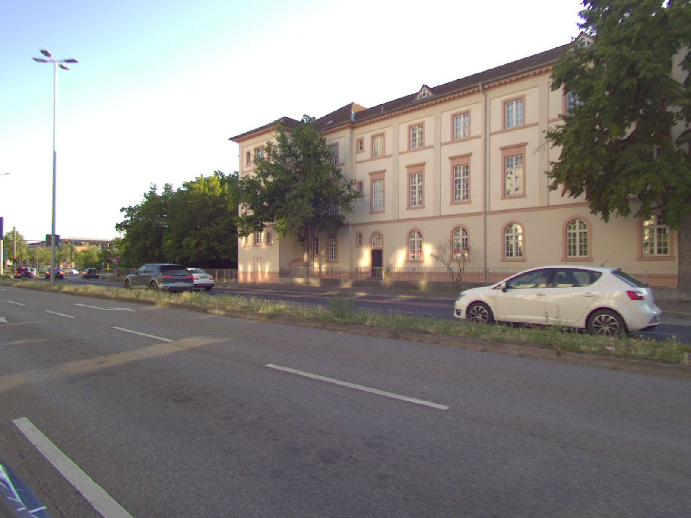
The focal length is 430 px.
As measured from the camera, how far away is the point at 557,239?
24.4m

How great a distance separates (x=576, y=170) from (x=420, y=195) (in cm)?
1407

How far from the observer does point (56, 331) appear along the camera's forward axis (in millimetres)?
10078

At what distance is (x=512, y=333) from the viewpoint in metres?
7.71

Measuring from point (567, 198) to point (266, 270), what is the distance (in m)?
22.8

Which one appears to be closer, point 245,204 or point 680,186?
point 680,186

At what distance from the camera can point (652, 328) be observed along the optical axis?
7.56 meters

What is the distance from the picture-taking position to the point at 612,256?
22.6 meters

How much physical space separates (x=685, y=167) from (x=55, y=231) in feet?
109

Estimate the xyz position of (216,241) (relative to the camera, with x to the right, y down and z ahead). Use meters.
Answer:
(-12.87, -1.75, 42.98)

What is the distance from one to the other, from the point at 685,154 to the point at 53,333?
74.1 feet

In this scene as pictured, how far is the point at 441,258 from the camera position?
29440 millimetres

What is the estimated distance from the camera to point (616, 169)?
694 inches

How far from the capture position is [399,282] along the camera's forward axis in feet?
105

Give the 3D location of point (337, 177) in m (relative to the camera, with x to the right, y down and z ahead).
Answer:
(-0.54, -5.61, 30.48)

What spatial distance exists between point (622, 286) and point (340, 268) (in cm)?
2785

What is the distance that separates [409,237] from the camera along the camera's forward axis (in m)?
31.4

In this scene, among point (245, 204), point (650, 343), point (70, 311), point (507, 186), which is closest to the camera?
point (650, 343)

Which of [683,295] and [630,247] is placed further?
[630,247]

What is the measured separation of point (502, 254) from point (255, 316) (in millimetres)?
19366

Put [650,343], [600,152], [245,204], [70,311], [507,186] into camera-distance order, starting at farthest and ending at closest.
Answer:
[245,204], [507,186], [600,152], [70,311], [650,343]

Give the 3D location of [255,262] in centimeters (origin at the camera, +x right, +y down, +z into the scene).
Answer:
(-773, 27, 3694)
